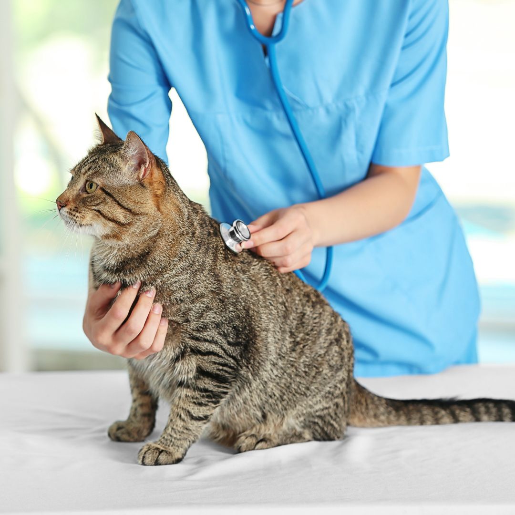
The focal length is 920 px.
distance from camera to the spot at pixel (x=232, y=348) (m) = 1.18
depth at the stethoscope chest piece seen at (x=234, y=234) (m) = 1.18
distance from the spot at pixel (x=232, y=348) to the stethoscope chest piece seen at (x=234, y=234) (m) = 0.15
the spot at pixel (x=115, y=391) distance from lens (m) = 1.42
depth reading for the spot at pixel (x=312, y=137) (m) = 1.37
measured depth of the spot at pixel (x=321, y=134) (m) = 1.37
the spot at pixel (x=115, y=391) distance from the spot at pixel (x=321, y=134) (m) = 0.51
